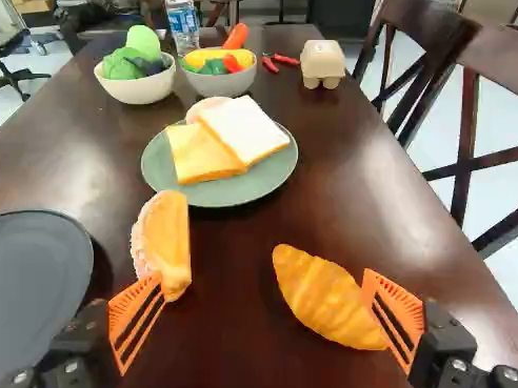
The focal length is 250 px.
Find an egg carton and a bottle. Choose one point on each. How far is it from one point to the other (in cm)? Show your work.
Egg carton: pixel (322, 61), depth ≈ 53.7 cm
Bottle: pixel (181, 15), depth ≈ 53.8 cm
Difference in the image plane ≈ 32.2 cm
Depth difference = 53.8 - 53.7 = 0.1 cm
Total distance = sqrt(difference in the image plane^2 + depth difference^2) = sqrt(32.2^2 + 0.1^2) = 32.2 cm
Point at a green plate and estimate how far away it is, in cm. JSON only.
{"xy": [234, 191], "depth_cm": 37.5}
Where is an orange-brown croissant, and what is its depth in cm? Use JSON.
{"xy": [326, 299], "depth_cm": 23.3}
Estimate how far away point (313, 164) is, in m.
0.422
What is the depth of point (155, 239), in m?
0.258
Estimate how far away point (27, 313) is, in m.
0.263
